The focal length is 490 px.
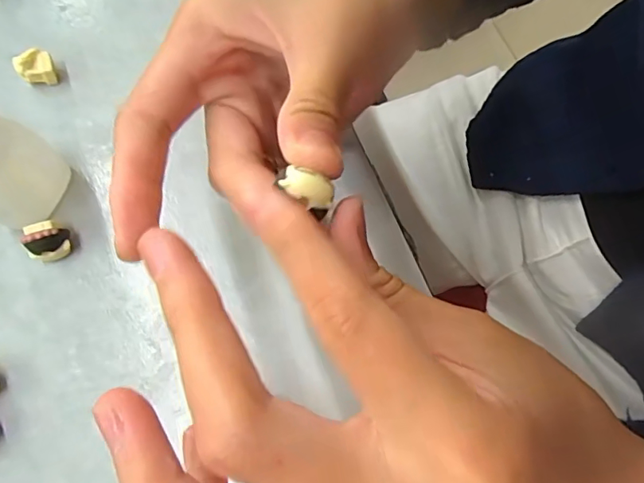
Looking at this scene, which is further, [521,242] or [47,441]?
[521,242]

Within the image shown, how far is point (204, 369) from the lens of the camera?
98mm

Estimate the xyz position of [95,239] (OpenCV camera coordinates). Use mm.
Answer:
(-94, -1, 208)

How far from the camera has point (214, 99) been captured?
16.4 centimetres

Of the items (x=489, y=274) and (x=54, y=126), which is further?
(x=489, y=274)

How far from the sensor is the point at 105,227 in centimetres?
21.0

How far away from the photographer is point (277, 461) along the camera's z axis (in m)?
0.10

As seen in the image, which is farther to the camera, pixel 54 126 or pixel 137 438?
pixel 54 126

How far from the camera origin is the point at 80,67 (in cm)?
23.3

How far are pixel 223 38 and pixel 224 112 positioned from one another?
0.02 meters

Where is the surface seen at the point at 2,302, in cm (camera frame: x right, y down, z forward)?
(-12.8, 2.5, 20.0)

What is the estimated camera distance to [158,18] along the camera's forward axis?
239 mm

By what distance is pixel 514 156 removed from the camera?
1.181ft

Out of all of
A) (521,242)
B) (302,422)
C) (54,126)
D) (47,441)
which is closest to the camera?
(302,422)

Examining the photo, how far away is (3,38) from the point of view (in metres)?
0.23

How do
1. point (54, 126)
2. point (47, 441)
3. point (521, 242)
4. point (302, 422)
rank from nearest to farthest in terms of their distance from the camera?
point (302, 422) < point (47, 441) < point (54, 126) < point (521, 242)

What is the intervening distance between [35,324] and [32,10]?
15.1 centimetres

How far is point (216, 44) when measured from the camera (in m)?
0.15

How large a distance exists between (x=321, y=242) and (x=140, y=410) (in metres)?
0.05

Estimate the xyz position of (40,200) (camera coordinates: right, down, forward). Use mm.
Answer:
(-113, -16, 200)

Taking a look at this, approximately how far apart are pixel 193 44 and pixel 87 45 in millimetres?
114

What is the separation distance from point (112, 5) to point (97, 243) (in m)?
0.12

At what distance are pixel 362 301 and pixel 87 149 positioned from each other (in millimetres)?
168
